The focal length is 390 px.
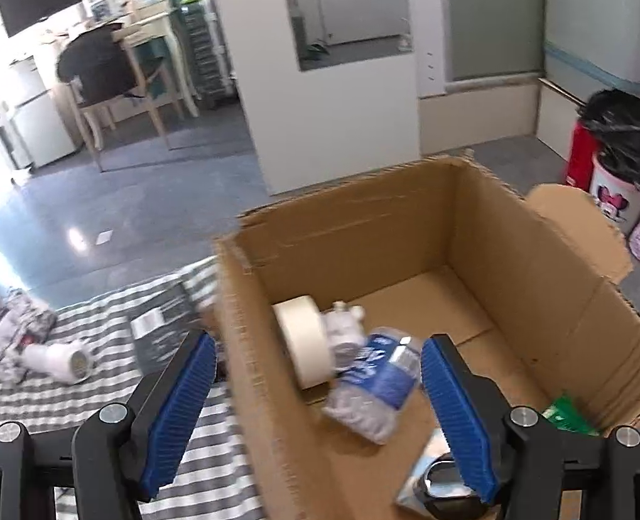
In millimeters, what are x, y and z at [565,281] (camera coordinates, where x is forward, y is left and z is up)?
(262, -193, -19)

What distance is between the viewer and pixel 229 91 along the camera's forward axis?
2186 mm

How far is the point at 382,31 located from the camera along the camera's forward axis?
9.517 ft

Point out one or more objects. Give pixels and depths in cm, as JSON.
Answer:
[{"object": "blue-and-white packet", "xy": [377, 381], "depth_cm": 29.3}, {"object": "white bottle", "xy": [345, 318], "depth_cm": 36.7}, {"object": "open cardboard box", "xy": [540, 255], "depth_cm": 28.6}, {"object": "green packet", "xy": [568, 412], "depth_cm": 25.1}]

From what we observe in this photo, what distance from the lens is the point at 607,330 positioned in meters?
0.225

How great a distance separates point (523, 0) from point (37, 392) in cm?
174.1

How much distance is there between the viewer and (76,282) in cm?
129.3

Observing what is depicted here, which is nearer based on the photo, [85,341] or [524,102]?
[85,341]

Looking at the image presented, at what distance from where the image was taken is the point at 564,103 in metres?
1.203

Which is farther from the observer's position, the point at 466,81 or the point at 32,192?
the point at 32,192

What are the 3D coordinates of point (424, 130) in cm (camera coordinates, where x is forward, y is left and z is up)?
(139.8, -40.5, 49.3)

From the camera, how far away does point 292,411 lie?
0.259 metres

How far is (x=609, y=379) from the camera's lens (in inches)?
8.90

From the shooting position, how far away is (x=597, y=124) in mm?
827

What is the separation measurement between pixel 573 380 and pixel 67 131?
9.350 ft

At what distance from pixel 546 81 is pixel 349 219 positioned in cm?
143.2

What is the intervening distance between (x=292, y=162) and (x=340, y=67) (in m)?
0.386

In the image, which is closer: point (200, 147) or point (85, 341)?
point (85, 341)
